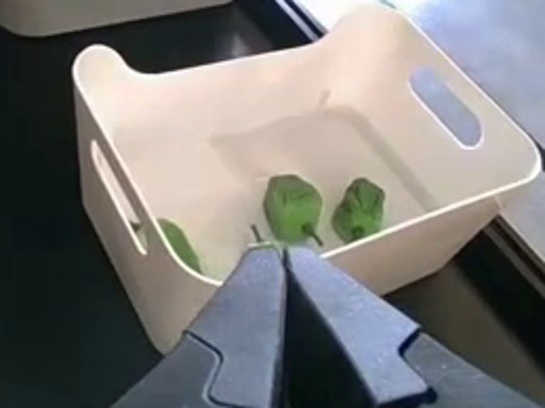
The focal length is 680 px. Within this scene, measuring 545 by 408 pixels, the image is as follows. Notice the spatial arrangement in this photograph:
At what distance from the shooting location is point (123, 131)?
0.343 metres

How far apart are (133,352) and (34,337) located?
43 mm

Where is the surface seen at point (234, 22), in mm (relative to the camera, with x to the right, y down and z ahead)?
(-27, -129, 475)

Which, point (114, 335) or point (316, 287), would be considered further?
point (114, 335)

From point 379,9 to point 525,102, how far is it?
1.836 m

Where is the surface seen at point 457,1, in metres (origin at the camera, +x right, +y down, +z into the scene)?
(0.637, -0.705, 2.362)

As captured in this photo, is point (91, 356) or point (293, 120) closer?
point (91, 356)

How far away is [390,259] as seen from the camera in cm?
30.4

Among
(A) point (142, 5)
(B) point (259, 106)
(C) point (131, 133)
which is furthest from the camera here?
(A) point (142, 5)

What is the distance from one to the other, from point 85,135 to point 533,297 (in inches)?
9.36

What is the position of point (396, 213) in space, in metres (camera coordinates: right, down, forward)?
(0.068, 0.005, 0.386)

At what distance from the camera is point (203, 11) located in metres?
0.472

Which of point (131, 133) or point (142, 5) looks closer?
point (131, 133)

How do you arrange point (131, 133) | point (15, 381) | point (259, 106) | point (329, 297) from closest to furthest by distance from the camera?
point (329, 297)
point (15, 381)
point (131, 133)
point (259, 106)

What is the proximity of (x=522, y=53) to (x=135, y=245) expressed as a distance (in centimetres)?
220.4

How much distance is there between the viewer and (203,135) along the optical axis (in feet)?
1.255

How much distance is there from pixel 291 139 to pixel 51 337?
0.183m

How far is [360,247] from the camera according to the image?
268mm

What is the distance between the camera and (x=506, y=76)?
7.000ft

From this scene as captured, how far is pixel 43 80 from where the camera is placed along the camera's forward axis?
0.388 metres

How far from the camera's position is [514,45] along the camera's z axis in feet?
7.446

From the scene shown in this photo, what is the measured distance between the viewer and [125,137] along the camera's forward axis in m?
0.348

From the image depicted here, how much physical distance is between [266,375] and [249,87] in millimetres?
318
